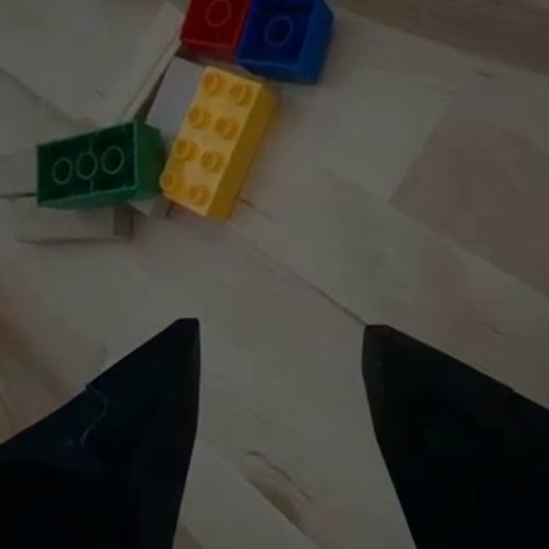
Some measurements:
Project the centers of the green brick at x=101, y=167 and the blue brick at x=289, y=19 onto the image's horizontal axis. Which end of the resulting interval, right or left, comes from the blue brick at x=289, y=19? right
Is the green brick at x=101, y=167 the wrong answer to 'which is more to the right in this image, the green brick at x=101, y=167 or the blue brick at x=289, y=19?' yes
